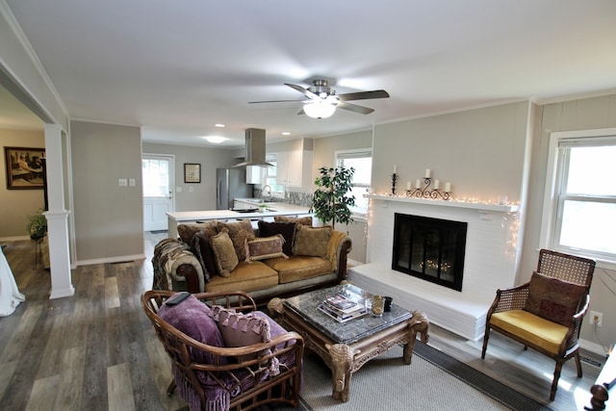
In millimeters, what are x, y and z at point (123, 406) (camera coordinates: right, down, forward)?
(-1206, 1316, 1947)

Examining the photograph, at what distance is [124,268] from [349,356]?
4.20 metres

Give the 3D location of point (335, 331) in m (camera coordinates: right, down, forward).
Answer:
(0.20, 0.92, 2.18)

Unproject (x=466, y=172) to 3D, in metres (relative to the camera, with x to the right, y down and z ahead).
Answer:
(1.82, -0.38, 3.42)

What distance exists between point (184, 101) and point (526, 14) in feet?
10.2

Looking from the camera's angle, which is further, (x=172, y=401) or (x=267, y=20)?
(x=172, y=401)

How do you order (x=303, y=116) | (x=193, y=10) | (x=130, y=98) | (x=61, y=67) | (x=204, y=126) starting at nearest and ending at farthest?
(x=193, y=10) < (x=61, y=67) < (x=130, y=98) < (x=303, y=116) < (x=204, y=126)

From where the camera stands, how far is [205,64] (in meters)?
2.25

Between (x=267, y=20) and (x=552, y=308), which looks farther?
(x=552, y=308)

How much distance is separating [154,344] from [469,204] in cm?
342

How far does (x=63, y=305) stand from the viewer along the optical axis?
3.35 m

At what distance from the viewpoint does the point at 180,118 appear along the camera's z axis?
439 cm

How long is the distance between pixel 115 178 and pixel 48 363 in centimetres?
334

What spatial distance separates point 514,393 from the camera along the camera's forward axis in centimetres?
218

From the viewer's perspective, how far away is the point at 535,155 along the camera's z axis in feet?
10.0

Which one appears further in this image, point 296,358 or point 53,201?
point 53,201

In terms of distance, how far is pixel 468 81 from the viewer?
2504mm

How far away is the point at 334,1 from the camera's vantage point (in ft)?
4.68

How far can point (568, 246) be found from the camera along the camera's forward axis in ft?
9.70

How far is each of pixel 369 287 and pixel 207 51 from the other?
3114mm

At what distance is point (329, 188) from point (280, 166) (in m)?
1.89

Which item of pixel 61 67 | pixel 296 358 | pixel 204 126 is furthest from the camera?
pixel 204 126

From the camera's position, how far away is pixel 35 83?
2291 mm
